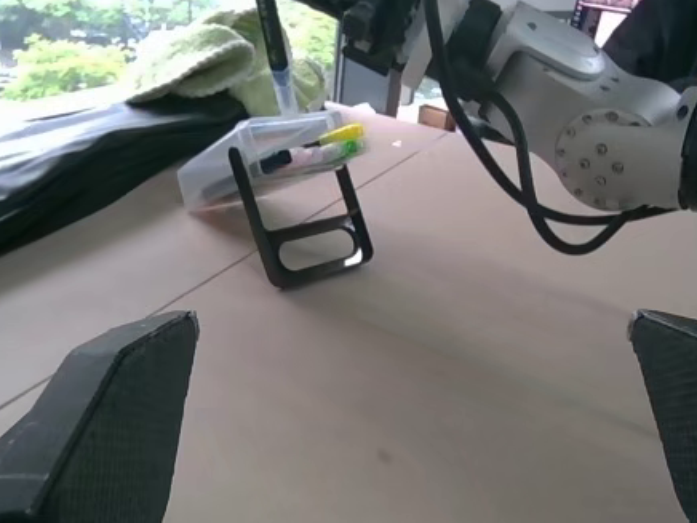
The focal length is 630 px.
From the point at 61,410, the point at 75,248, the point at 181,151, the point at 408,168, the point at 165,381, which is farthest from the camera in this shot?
the point at 408,168

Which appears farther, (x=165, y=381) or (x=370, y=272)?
(x=370, y=272)

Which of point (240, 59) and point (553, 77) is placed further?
point (240, 59)

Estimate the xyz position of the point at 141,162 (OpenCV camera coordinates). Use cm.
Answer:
(-15.6, -7.4, 48.4)

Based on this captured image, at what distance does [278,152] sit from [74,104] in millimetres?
306

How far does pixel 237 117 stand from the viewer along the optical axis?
1.869 ft

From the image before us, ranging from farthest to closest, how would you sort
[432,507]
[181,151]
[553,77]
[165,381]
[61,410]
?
[181,151] > [553,77] > [432,507] > [165,381] > [61,410]

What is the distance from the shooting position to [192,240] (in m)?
0.434

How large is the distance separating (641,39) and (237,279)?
3.059 feet

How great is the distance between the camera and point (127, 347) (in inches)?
3.07

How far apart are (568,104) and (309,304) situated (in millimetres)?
179

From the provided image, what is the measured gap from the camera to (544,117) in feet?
1.025

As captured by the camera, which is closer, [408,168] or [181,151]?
[181,151]

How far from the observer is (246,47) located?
570 mm

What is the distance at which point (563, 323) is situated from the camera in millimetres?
389

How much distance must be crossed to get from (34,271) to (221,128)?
0.758ft

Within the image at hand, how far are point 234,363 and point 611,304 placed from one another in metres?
0.251

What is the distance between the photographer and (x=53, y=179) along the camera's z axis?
405 millimetres

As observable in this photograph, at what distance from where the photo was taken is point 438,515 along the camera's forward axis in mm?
244

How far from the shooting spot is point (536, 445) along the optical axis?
286 millimetres

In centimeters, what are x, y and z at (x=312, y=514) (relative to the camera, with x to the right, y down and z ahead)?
(-1.4, 9.7, 23.8)

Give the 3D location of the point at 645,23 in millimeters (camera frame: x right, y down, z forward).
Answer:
(485, -389, 1055)

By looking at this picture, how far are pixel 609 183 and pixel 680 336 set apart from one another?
0.790 feet
